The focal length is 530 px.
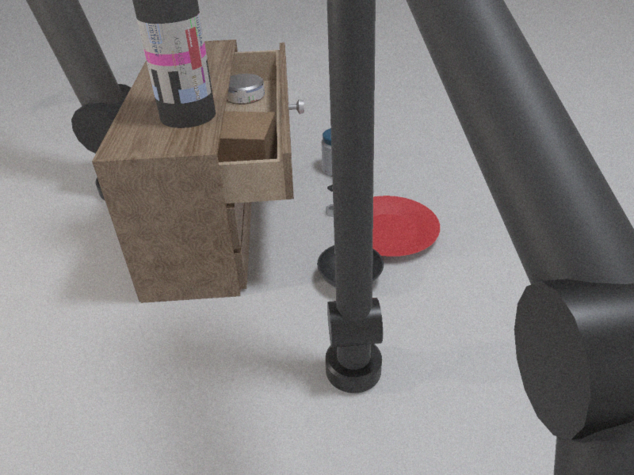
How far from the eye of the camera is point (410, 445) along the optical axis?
2.260ft

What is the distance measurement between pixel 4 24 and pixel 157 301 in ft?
6.535

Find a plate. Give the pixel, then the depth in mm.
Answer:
(402, 226), 1052 mm

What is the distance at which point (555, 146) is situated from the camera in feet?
0.777

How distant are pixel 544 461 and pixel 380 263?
394mm

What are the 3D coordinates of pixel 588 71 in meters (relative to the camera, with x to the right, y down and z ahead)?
(0.847, -0.518, 1.654)

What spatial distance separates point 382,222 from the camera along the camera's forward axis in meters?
1.065

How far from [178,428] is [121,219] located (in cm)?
31.7

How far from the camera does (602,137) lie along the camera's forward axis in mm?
1319

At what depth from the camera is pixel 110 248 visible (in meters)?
1.032

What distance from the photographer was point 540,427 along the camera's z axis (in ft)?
2.308

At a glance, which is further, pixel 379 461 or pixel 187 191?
pixel 187 191

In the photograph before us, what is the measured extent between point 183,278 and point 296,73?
1044 millimetres

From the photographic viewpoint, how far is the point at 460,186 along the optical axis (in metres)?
1.165

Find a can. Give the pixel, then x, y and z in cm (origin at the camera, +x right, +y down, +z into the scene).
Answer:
(246, 89), at (-14.2, -29.8, 106.4)

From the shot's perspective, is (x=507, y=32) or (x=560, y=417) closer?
(x=560, y=417)

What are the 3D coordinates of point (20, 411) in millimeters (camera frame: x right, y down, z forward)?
(-419, 246, 748)

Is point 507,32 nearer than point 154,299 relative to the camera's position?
Yes

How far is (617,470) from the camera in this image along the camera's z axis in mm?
190
